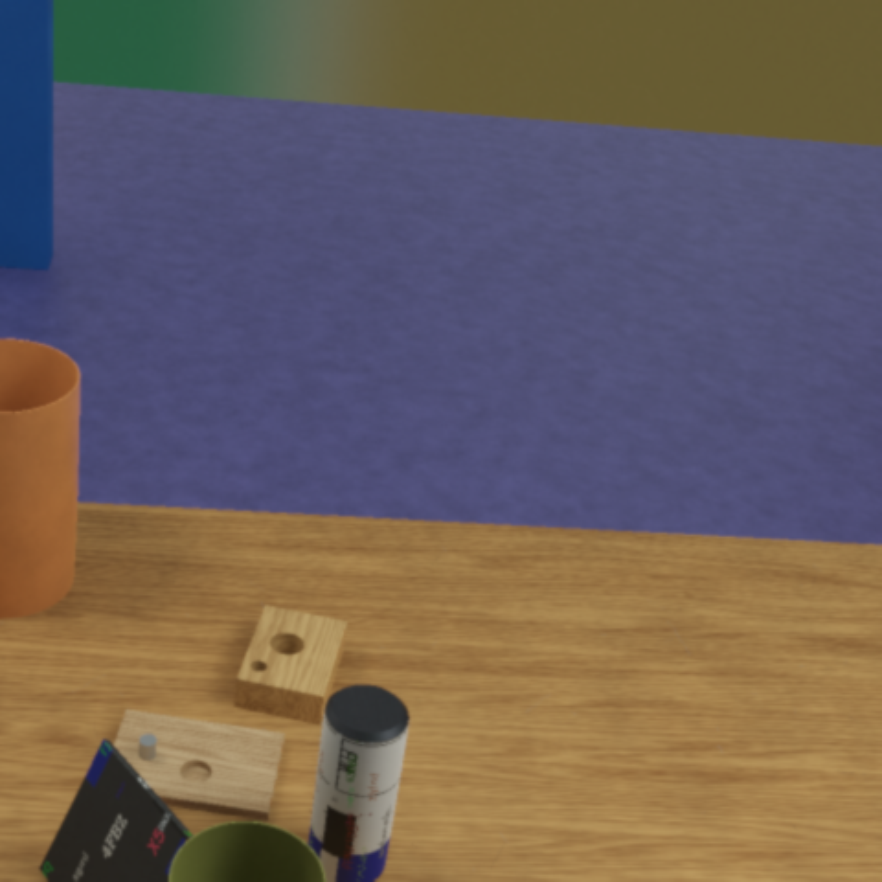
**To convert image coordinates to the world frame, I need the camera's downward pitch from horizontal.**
30°

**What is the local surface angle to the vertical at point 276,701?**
0°

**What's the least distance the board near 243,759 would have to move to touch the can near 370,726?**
3.5 cm

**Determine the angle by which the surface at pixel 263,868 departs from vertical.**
4°

